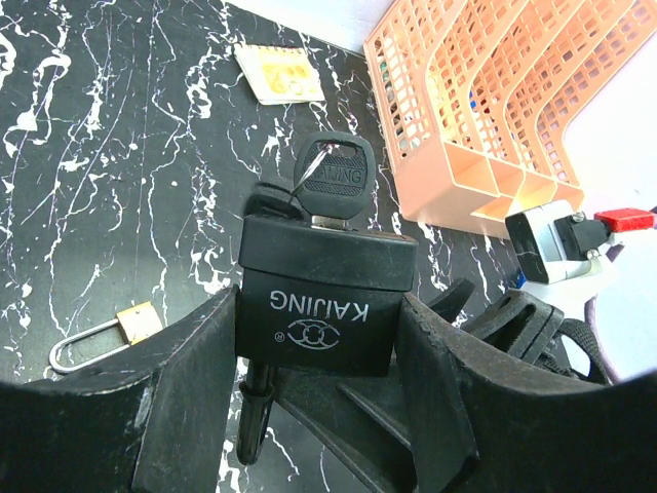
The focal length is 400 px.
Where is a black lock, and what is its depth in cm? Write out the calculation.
Position in the image: (322, 290)
Endpoints: (242, 287), (398, 307)
Apparent span = √((398 - 242)² + (307 - 287)²) = 157 px
Physical span ≈ 5.1 cm
Depth = focal length · physical span / apparent span = 400 · 5.1 / 157 = 13.0 cm
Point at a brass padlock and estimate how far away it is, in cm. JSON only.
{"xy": [138, 323], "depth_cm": 29.5}
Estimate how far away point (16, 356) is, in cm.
26.1
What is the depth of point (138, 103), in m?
0.39
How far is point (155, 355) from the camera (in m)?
0.09
